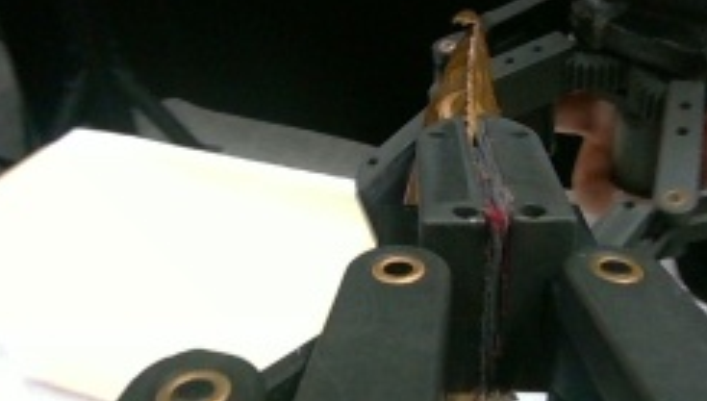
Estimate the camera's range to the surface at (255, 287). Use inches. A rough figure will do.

Looks like 16in.

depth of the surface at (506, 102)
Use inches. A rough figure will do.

Somewhere near 8in.

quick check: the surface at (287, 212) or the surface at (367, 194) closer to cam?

The surface at (367, 194) is the nearer one.

